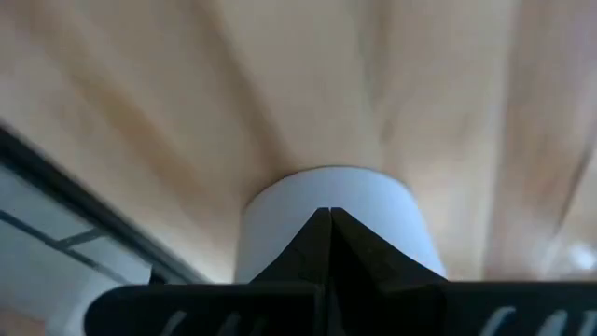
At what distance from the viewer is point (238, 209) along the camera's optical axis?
6.11 inches

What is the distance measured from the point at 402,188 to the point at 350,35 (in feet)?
0.263

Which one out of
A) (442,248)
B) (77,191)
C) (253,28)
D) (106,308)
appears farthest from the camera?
(442,248)

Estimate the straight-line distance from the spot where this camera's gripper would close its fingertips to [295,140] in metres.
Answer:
0.037

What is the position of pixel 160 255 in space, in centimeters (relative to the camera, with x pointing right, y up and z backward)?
(-8.8, -5.3, -18.3)

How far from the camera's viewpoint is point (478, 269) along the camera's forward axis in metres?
0.221

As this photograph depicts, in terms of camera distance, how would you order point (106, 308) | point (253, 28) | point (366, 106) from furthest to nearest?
point (366, 106) > point (253, 28) > point (106, 308)

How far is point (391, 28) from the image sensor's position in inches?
3.88

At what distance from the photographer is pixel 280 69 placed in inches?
4.17

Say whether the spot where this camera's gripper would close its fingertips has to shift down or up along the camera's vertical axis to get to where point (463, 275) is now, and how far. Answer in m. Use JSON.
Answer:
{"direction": "down", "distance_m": 0.063}

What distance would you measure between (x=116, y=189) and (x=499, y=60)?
0.555ft

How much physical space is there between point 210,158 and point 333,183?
0.055 meters

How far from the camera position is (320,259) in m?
0.067

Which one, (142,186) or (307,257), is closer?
(307,257)

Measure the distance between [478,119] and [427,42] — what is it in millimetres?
46

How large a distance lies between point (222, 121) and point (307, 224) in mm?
56

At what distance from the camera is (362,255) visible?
0.069 metres

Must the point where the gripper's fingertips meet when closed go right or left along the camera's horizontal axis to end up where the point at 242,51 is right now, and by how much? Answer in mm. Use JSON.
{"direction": "left", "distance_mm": 31}

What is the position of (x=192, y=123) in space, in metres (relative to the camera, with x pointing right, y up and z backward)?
(-0.044, 0.018, -0.118)

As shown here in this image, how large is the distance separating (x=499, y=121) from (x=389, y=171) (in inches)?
1.99

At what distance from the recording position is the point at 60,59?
0.325ft

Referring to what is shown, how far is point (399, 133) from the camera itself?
0.419 feet

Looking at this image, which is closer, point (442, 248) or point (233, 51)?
point (233, 51)

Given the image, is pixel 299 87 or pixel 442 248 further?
pixel 442 248

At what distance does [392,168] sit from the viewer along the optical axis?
5.55 inches

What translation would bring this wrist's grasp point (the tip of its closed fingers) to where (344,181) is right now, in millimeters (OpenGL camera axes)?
(7, 13, -23)

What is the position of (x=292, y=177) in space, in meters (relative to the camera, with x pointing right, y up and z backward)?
(-0.005, -0.004, -0.139)
